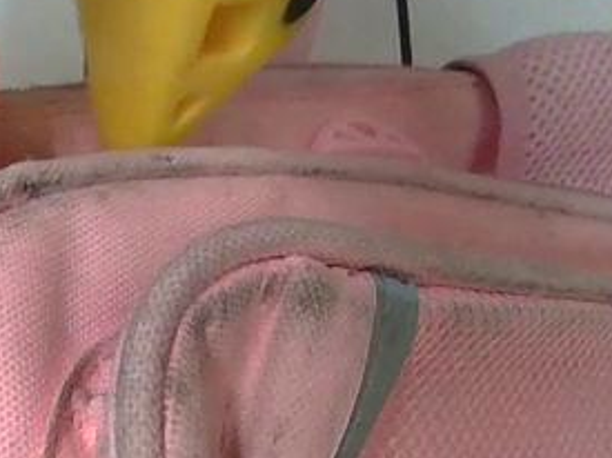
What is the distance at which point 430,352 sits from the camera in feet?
0.412

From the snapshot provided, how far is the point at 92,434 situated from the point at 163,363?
0.063 ft

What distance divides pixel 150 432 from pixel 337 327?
0.036 m

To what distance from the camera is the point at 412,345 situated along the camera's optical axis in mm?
124

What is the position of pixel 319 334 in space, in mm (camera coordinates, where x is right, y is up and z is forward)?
(2, -13, 112)

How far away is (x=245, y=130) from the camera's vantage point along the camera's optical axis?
178mm

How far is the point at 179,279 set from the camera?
0.099 m

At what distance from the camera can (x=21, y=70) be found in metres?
0.226

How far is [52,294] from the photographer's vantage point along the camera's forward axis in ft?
0.358

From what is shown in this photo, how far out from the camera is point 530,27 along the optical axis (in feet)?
1.054

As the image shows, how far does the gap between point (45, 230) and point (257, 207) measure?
0.114 ft

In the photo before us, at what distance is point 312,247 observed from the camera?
11.5 centimetres

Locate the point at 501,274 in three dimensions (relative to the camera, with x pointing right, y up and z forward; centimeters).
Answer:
(2.9, -0.7, 13.9)

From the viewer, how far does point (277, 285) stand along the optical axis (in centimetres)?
10.8

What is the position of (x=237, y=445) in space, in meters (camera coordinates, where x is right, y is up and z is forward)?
(-0.008, -0.025, 0.101)
